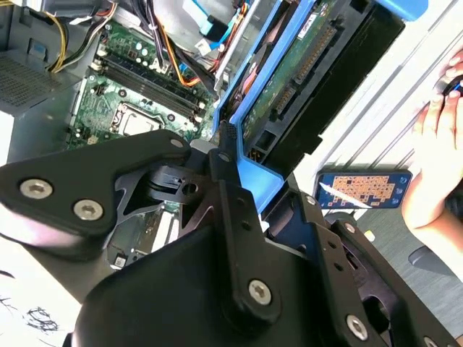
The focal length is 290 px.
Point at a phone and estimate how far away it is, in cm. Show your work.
Pixel: (351, 189)
Opposite edges: (314, 190), (406, 189)
Size in pixels = √((406 - 314)² + (190 - 189)²) = 92 px
Physical size ≈ 16.5 cm
Depth = focal length × physical size / size in pixels = 290 × 16.5 / 92 = 52.0 cm
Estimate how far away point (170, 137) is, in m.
0.110
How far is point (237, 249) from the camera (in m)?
0.072
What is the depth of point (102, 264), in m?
0.067
